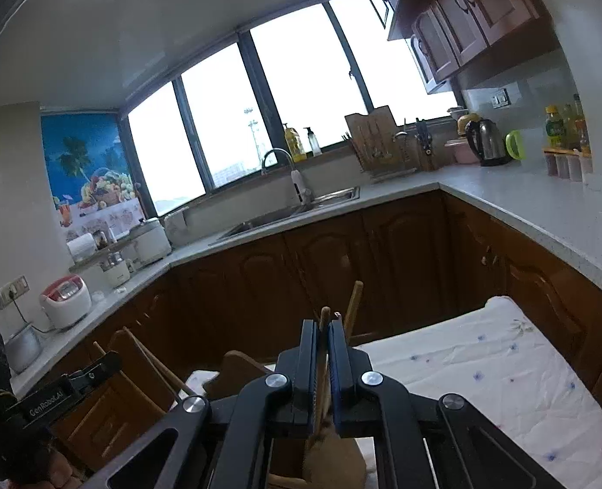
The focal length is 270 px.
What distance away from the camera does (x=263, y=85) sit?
5.462 feet

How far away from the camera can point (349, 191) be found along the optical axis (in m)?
1.435

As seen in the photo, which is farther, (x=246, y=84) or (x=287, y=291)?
(x=246, y=84)

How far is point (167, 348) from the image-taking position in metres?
1.193

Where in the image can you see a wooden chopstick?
(323, 352)

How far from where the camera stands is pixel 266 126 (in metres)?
1.752

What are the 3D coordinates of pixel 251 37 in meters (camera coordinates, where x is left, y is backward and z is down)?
(0.404, -1.544, -1.570)

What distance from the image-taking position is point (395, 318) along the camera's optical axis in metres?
1.222

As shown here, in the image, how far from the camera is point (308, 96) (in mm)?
1646

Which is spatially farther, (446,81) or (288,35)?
(288,35)

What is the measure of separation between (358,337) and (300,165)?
1.070m

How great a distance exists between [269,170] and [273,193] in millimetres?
156

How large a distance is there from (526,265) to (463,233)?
0.432 m

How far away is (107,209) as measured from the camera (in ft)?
5.557

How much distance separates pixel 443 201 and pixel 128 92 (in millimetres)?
2581

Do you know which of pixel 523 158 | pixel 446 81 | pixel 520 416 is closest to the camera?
pixel 520 416

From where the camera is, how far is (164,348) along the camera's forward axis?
117.4cm

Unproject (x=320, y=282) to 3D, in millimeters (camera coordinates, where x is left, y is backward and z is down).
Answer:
(-91, -1239, 179)
